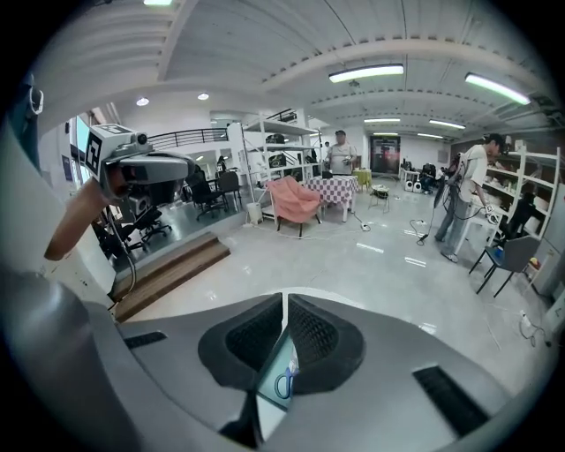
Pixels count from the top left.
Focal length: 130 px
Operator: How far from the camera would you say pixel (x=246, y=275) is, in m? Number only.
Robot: 2.29
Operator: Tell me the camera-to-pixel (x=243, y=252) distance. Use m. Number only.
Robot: 2.95
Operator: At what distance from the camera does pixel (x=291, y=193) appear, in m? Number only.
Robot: 3.61
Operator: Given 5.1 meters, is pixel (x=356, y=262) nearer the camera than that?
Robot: yes
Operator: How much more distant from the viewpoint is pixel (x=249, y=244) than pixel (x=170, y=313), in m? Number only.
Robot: 1.66
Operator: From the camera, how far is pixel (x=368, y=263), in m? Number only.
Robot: 2.16
